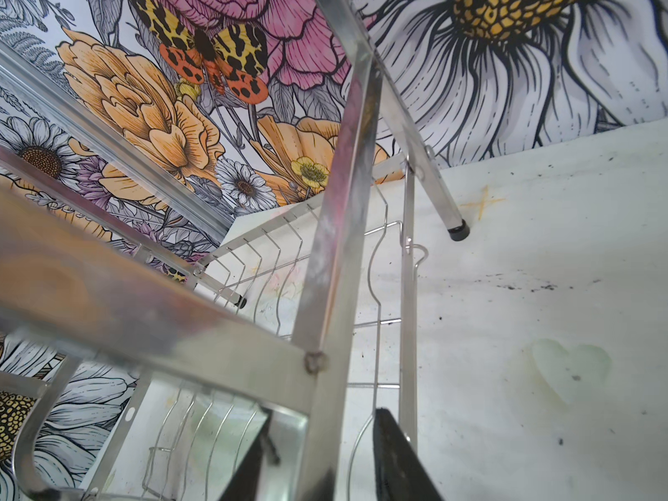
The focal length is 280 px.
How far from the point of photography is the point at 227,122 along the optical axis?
389 millimetres

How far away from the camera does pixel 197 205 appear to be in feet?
2.047

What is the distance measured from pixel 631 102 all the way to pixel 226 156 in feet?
1.509

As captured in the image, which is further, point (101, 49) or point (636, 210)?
point (101, 49)

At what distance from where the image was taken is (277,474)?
0.182 ft

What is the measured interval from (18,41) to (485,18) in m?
0.614

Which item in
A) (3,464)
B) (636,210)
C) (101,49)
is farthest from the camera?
(3,464)

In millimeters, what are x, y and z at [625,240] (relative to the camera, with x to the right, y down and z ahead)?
(174, -5, 171)

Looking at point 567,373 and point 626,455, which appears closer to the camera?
point 626,455

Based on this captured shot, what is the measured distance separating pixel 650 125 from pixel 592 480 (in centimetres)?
21.5

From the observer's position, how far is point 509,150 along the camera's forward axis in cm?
26.8

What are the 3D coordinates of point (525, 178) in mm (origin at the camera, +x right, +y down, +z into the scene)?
(156, -54, 235)

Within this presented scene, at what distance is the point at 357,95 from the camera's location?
0.132m

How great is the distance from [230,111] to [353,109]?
30.3cm

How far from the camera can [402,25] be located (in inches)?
8.75

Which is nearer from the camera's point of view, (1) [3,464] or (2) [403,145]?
(2) [403,145]

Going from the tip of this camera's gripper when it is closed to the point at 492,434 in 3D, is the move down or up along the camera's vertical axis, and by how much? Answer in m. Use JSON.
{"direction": "down", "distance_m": 0.043}

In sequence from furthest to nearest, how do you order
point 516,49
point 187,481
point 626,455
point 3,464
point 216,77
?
1. point 3,464
2. point 216,77
3. point 187,481
4. point 516,49
5. point 626,455

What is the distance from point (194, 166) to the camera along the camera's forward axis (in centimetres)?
52.2

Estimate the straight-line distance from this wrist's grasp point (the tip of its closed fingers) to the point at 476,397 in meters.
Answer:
0.125

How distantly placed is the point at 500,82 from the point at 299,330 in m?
0.250

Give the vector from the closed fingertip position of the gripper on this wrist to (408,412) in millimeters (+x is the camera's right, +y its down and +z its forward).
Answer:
(33, 7, 20)

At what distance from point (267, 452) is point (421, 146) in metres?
0.175

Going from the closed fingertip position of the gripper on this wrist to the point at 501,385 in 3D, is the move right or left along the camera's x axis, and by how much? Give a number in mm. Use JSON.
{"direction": "right", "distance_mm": 104}

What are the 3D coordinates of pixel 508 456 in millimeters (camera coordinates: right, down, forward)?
(94, 104, 148)

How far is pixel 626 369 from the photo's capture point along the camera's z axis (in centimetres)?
14.1

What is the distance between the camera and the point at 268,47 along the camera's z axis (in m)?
0.278
